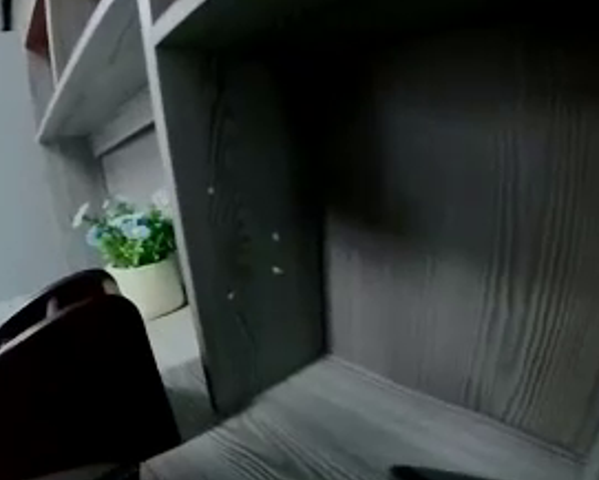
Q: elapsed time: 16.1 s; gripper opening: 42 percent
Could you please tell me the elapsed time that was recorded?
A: The elapsed time recorded is 16.1 s.
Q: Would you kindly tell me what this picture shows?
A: It shows a close view into an empty grey wood-grain shelf compartment, with a potted plant with blue and white flowers to the left and a dark object in the lower left corner.
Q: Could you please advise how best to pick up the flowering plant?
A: Grip the pot gently, keeping it upright.
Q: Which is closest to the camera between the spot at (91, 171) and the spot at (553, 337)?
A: The spot at (553, 337).
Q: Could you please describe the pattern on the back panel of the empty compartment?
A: It has a wood-grain pattern of wavy, mostly vertical lines.
